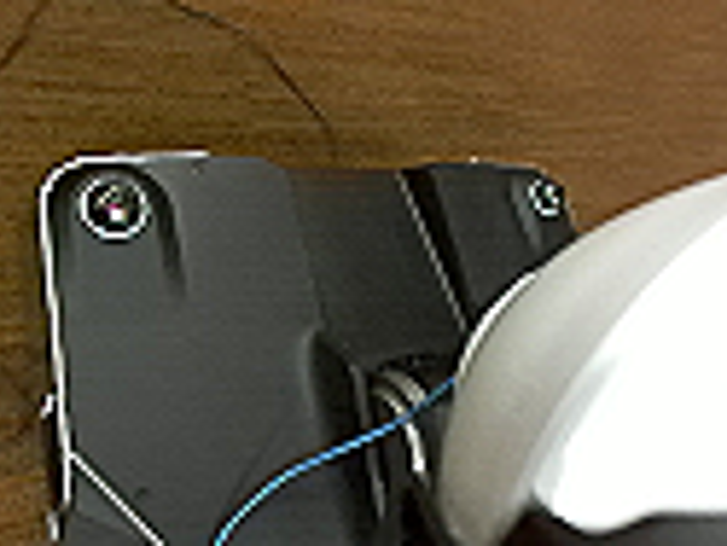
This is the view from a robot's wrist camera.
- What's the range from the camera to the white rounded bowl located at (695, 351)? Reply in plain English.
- Roughly 135 millimetres from the viewpoint.
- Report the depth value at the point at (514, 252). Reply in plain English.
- Roughly 666 millimetres from the viewpoint.
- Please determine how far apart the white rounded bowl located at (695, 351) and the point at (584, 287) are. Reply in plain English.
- Roughly 31 millimetres.
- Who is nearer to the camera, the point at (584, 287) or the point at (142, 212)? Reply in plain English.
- The point at (584, 287) is closer to the camera.
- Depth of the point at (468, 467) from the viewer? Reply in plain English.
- Close to 139 millimetres.
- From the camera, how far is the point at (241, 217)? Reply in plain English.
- Looks like 506 millimetres.
